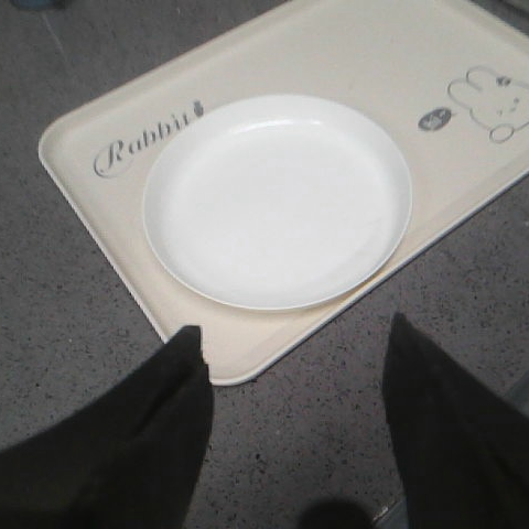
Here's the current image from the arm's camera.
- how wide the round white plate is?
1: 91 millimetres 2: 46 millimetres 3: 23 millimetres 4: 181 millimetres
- 4: 181 millimetres
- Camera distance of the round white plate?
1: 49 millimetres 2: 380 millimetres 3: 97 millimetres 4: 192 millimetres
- 2: 380 millimetres
